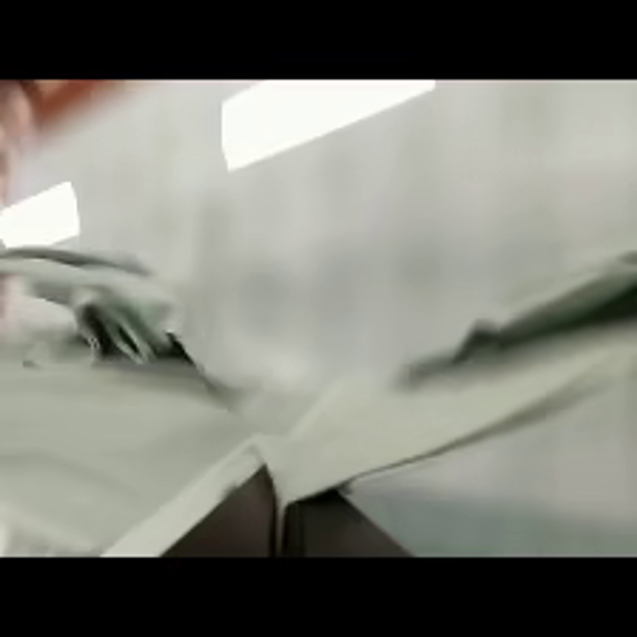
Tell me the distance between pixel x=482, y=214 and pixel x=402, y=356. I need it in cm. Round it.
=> About 11 centimetres apart.
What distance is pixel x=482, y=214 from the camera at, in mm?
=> 416 millimetres.
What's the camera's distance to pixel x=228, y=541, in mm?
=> Its depth is about 137 millimetres.
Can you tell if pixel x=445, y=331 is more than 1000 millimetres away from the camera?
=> no
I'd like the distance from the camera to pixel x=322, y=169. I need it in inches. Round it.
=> Close to 20 inches.
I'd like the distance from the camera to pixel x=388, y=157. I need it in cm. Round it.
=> 47 centimetres.
